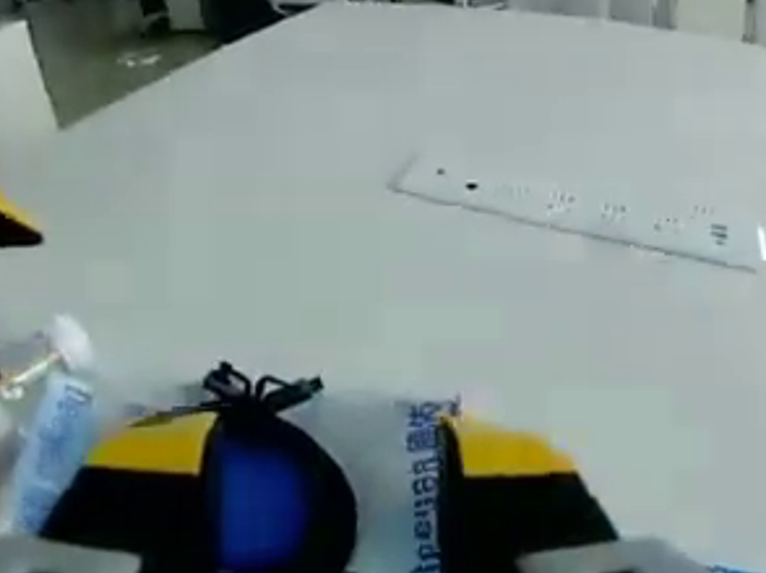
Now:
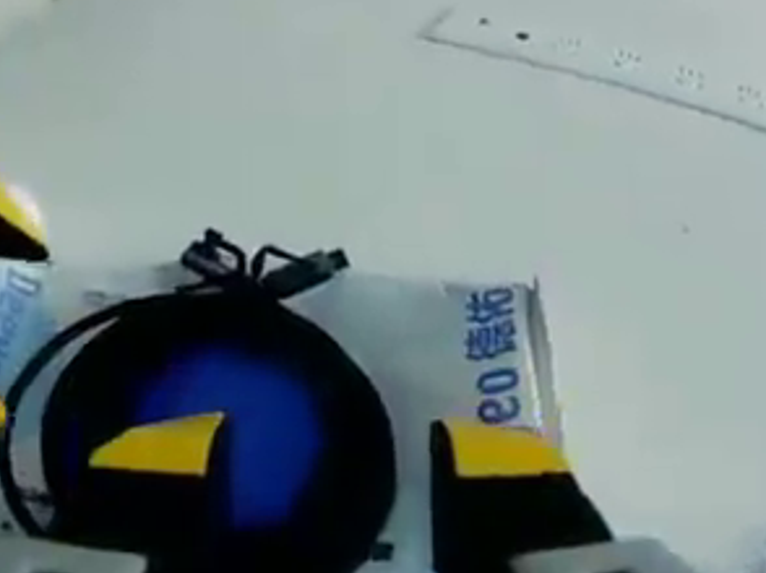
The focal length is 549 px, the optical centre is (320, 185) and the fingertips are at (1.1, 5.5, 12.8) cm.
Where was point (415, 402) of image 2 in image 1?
[372, 481]
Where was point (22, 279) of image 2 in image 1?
[75, 392]
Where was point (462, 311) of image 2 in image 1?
[404, 419]
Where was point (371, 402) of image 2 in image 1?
[341, 482]
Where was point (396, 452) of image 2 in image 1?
[358, 516]
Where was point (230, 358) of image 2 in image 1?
[243, 453]
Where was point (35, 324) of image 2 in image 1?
[87, 430]
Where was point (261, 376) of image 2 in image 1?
[260, 462]
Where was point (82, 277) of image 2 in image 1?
[124, 393]
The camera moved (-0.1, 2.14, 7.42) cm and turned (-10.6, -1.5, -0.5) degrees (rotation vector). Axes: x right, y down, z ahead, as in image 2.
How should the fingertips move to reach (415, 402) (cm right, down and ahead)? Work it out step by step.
Match in image 1: (372, 481)
Lens distortion: too large to triangulate
Depth ~ 15.1 cm
Right of the camera ~ 2.8 cm
Down from the camera ~ 6.4 cm
Offset = (right, down, depth) - fingertips = (2.8, 6.4, 15.1) - (1.1, 5.5, 12.8) = (1.7, 0.9, 2.3) cm
Would closing now pinch that exact spot? no
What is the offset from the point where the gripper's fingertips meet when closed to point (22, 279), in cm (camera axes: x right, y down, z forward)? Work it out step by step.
Match in image 1: (75, 392)
Lens distortion: significant, but it mostly cancels in the depth
Corrected for the turn = (75, 392) rotated by (10.6, 1.5, 0.5) degrees = (102, 279)
Parallax in x = 102 - 22 = 80 px
Pixels from centre = 102 - 320 = -218 px
Depth = (focal length * move right - pixels from centre * move ahead) / parallax = (549 * (-0.1) - (-218) * 7.42) / 80 = (-54.9 - (-1617.56)) / 80 = 1562.66 / 80 = 19.5 cm
Right of the camera ~ -12.0 cm
Down from the camera ~ 3.8 cm
Offset = (right, down, depth) - fingertips = (-12.0, 3.8, 19.5) - (1.1, 5.5, 12.8) = (-13.1, -1.7, 6.7) cm
Would closing now pinch that exact spot? no
